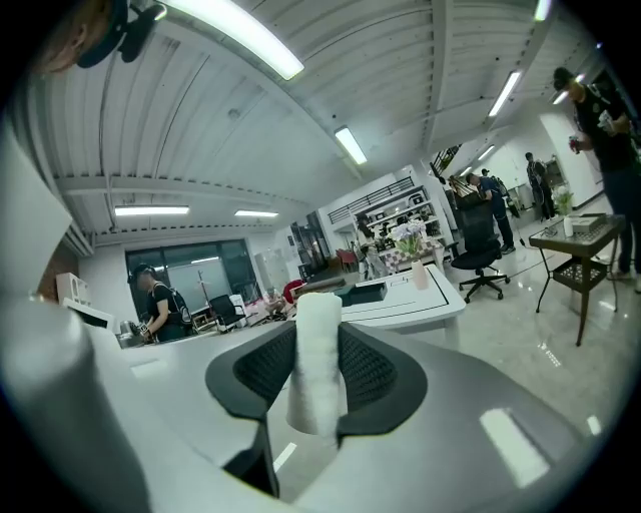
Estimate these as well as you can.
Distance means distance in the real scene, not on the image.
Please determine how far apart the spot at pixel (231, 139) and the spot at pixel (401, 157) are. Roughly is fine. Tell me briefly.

roughly 4.1 meters

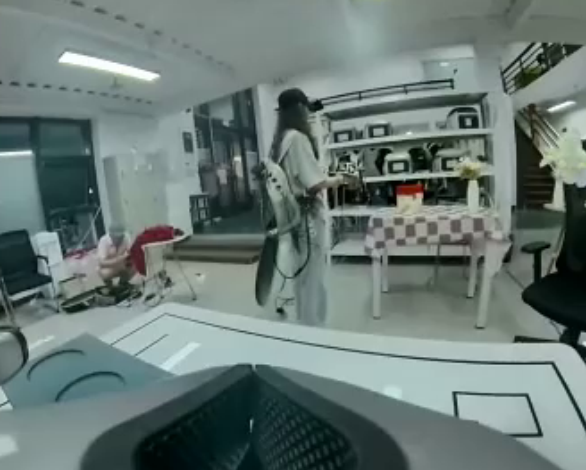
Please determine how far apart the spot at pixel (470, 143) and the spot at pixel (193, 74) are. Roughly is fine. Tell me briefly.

roughly 4.0 meters

